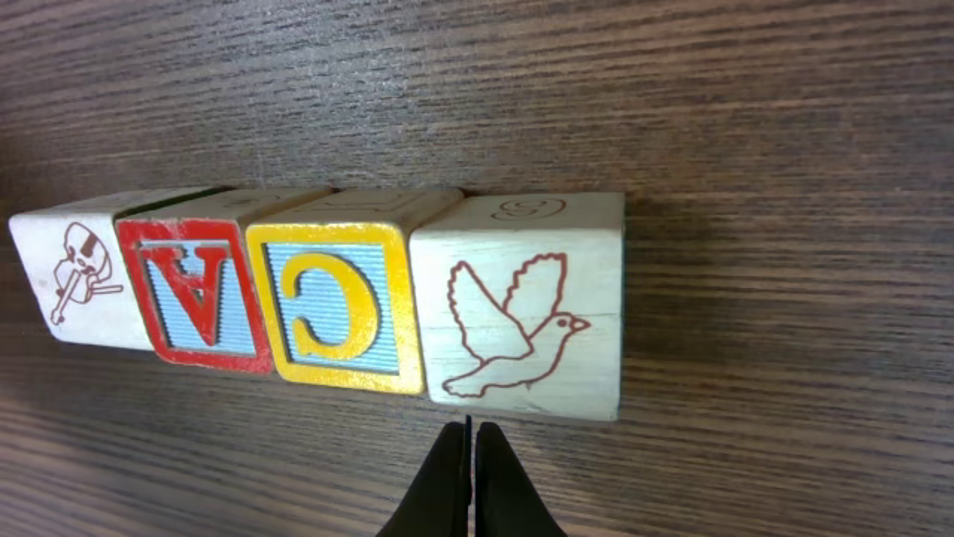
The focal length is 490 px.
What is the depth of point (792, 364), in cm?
8.7
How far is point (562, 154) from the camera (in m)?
0.09
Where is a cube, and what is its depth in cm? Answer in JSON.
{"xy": [181, 239], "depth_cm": 8.3}
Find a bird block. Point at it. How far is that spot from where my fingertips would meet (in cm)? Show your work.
Where the fingertips would meet: at (471, 445), depth ≈ 9.5 cm
Bird block: at (517, 254), depth ≈ 6.5 cm
Ahead = object depth - fingertip depth = 6.5 - 9.5 = -3.0 cm
Right of the fingertips ≈ 0.6 cm
Down from the fingertips ≈ -3.7 cm
Distance = √(ahead² + right² + down²) = √((-3.0)² + 0.6² + (-3.7)²) = 4.8 cm
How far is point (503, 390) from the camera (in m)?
0.07
